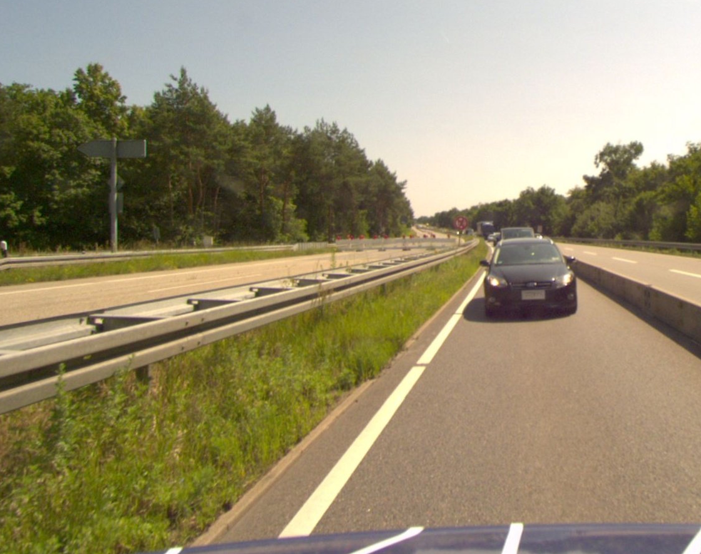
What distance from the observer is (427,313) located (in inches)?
430

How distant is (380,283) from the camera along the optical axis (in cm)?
1120

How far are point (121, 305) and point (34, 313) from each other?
144 centimetres

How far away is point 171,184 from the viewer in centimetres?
5350

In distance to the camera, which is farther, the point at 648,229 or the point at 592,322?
the point at 648,229

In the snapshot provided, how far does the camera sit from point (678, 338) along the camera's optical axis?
24.6 feet

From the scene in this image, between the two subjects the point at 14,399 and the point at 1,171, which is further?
the point at 1,171

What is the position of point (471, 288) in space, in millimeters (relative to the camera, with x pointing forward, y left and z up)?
(17466, -3826, -379)

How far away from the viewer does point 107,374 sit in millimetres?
4235

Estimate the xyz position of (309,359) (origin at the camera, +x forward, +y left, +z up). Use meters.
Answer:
(6.62, 0.34, -0.88)

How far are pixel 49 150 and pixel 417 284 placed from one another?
152 feet

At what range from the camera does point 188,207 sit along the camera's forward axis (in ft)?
208

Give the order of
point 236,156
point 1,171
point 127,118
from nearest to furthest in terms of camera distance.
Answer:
point 1,171
point 236,156
point 127,118

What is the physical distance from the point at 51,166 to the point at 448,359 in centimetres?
5247

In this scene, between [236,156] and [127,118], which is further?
[127,118]

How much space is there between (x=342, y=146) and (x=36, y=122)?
115 feet

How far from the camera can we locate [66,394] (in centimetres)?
404

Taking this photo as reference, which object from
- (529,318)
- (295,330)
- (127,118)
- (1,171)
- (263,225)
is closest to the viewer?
(295,330)

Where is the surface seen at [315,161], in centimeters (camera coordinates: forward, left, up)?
(6256, 291, 1214)

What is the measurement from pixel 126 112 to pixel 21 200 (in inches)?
467

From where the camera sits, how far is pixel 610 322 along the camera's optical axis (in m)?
9.72

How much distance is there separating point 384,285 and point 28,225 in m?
48.3

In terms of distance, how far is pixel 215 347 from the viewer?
5.52m
